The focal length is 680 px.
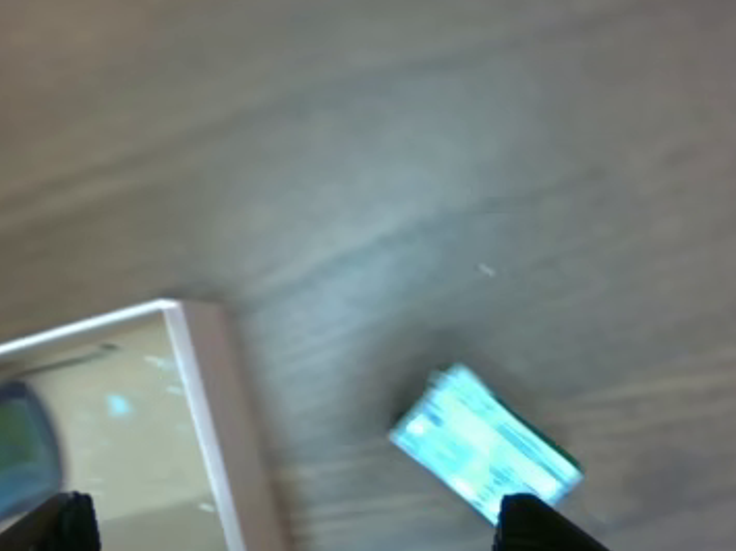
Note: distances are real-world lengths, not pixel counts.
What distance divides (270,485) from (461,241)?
18.5cm

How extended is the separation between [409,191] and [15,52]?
27.6 cm

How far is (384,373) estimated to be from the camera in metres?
0.401

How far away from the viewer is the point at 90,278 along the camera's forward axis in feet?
1.348

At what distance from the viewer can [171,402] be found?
0.401m

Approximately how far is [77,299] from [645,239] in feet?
1.123

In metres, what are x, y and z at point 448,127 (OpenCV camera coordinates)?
(0.047, -0.088, 0.409)

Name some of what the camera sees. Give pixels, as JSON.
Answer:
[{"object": "box wall", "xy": [231, 436]}]

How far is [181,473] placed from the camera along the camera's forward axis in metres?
0.399

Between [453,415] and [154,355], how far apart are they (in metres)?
0.182

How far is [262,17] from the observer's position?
41.8 cm

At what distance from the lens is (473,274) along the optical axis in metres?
0.403

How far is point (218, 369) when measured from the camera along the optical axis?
35.9cm

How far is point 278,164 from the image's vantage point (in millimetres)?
411

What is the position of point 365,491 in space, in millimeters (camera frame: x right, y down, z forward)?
(-2, 128, 397)
